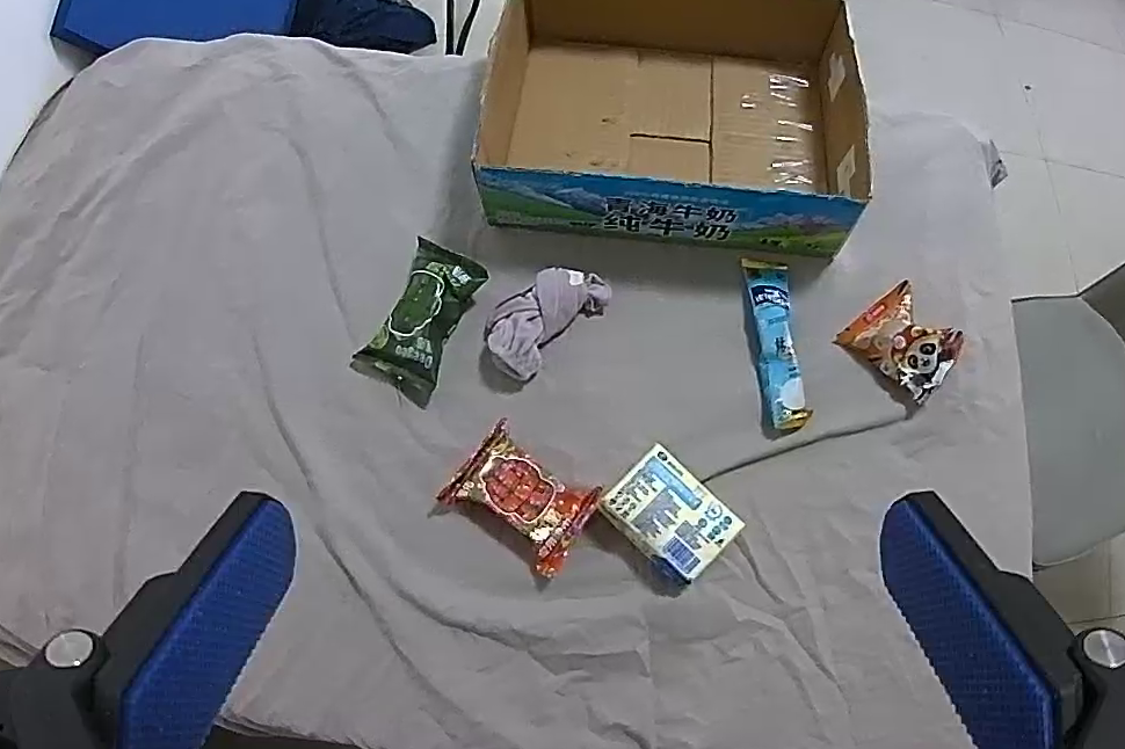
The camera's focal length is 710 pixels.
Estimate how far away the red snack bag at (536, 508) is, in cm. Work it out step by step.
Real size ≈ 9.9 cm
Edge pixels: (470, 458), (574, 537)
Apparent size = √((574 − 470)² + (537 − 458)²) = 131 px
Distance = focal length × real size / apparent size = 710 × 9.9 / 131 = 53.7 cm
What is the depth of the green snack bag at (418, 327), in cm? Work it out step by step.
Real size ≈ 12.0 cm
Edge pixels: (390, 380), (459, 254)
Apparent size = √((459 − 390)² + (380 − 254)²) = 144 px
Distance = focal length × real size / apparent size = 710 × 12.0 / 144 = 59.2 cm
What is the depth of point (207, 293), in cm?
59.6
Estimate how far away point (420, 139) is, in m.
0.678
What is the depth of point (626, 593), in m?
0.495
